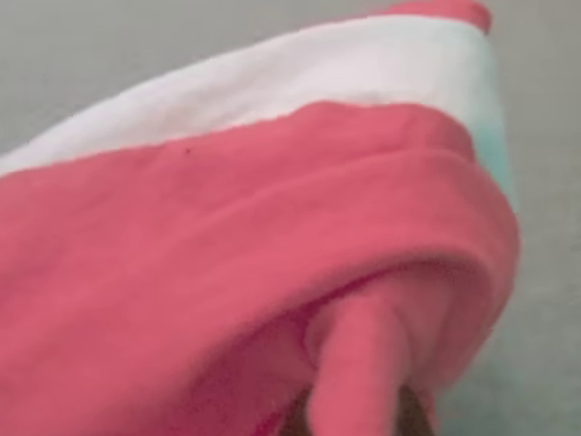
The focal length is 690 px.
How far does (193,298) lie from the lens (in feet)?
0.322

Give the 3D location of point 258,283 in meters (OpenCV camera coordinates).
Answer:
(-0.004, 0.009, 0.094)

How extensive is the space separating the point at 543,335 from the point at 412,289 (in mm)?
107

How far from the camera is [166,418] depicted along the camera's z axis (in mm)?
97

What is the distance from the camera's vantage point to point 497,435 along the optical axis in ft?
0.542

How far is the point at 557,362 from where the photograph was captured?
17.7 cm

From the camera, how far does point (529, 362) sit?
0.585 ft

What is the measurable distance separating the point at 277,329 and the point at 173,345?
0.048ft

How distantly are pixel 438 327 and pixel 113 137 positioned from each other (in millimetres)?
78

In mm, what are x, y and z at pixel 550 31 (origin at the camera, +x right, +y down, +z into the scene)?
(107, -76, 294)

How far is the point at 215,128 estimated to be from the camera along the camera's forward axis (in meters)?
0.130

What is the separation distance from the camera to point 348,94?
11.8 centimetres

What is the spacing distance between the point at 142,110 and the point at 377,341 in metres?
0.074

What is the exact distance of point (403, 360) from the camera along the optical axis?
89mm

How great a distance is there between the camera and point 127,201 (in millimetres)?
128

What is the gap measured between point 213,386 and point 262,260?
2.0cm

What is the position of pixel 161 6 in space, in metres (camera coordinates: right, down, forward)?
(-0.059, -0.097, 0.352)
